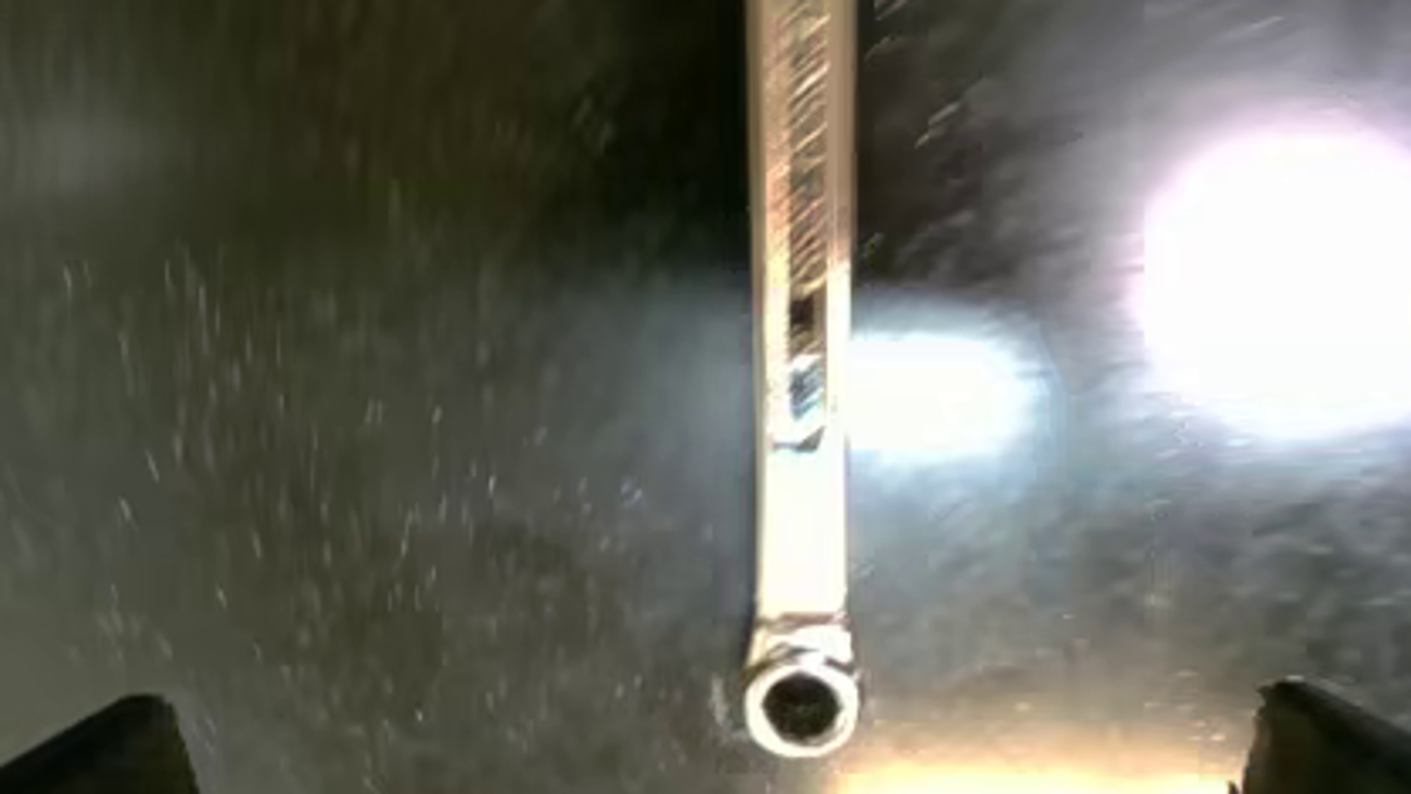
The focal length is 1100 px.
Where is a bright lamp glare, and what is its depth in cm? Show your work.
Location: (1294, 282)
Endpoints: (1299, 123), (1299, 437)
Apparent span = 437 - 123 = 314 px
Real span ≈ 4.4 cm
Depth = focal length · real span / apparent span = 1100 · 4.4 / 314 = 15.4 cm
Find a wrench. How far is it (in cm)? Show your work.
Location: (794, 255)
Endpoints: (754, 253), (852, 253)
Apparent span = 852 - 754 = 98 px
Real span ≈ 1.3 cm
Depth = focal length · real span / apparent span = 1100 · 1.3 / 98 = 14.6 cm
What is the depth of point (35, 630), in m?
0.190
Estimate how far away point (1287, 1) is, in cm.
13.5
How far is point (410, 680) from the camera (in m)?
0.185
